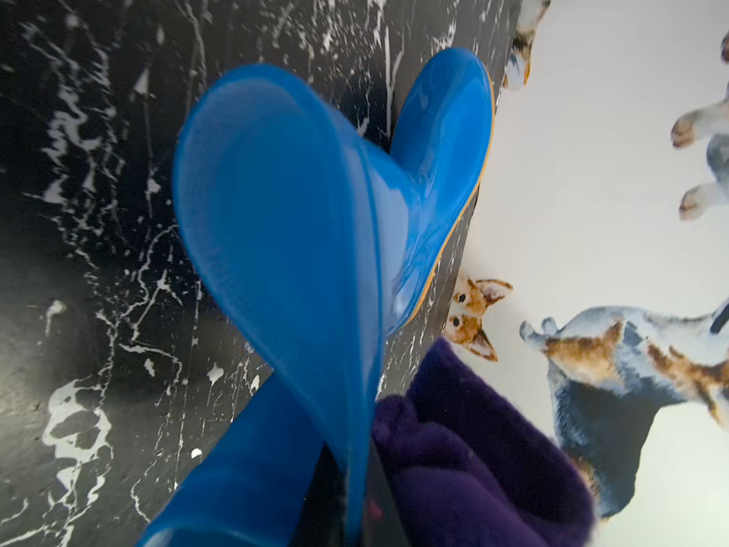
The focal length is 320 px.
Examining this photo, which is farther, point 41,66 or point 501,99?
point 501,99

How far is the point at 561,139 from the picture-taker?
55.6 centimetres

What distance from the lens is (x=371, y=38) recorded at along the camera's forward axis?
24.5cm

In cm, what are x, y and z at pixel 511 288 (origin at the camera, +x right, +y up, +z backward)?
(26.9, -2.6, -60.0)

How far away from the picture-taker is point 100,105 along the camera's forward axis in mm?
121

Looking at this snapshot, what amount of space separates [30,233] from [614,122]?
69.3 centimetres

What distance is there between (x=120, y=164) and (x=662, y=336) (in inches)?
26.64

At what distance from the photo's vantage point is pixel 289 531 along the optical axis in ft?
0.27

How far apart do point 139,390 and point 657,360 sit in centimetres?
66.0

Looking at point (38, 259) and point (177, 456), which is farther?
point (177, 456)

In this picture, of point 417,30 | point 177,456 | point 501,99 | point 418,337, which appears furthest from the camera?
point 501,99

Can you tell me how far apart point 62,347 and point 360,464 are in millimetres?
141

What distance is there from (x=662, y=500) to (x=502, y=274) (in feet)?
1.27

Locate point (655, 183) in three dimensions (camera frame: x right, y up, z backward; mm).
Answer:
(436, 127, -499)

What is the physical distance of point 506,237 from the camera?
60.1 cm

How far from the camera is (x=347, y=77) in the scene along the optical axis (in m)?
0.23

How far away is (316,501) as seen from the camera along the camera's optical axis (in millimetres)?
68

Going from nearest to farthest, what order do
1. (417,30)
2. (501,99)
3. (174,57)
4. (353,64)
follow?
(174,57)
(353,64)
(417,30)
(501,99)

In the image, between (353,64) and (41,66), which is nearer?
(41,66)

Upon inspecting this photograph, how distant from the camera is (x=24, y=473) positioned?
0.425ft

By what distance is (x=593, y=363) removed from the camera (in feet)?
1.78

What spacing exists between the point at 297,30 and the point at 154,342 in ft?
0.61

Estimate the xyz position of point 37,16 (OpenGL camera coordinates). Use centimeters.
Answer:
(-11.2, 8.2, -10.1)
